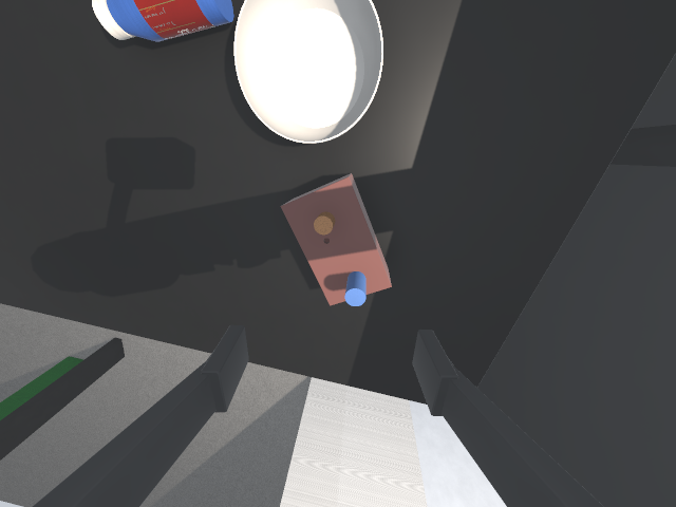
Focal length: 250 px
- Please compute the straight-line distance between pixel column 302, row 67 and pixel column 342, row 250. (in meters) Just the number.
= 0.185
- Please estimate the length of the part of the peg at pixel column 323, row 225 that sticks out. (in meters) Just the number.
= 0.019
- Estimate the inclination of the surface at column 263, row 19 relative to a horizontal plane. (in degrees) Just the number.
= 59
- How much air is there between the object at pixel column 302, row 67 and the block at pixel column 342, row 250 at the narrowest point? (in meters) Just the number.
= 0.037
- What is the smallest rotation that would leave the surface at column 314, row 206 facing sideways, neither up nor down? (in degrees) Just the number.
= 90
